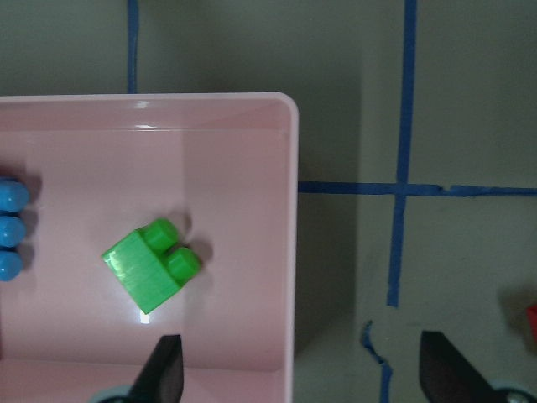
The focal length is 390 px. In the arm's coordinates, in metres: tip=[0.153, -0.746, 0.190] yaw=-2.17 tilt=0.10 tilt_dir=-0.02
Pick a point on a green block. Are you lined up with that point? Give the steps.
Green block: at (152, 273)
Where the gripper would land: (297, 295)
Gap right in the picture ≈ -0.120 m
Gap up in the picture ≈ -0.003 m
Picture right, in the arm's axes = (cos(yaw), sin(yaw)) = (cos(-2.17), sin(-2.17)) = (-0.564, -0.826)
Picture up, in the arm's axes = (-sin(yaw), cos(yaw)) = (0.826, -0.564)
Move = gap right × picture right + gap up × picture up = -0.120 × (-0.564, -0.826) + (-0.003) × (0.826, -0.564) = (0.065, 0.101) m
Goal = tip + move = (0.153, -0.746) + (0.065, 0.101) = (0.218, -0.645) m
Distance to move = √(0.065² + 0.101²) = 0.120 m
Lined up (within 0.02 m)? 0.120 ≥ 0.02, so no
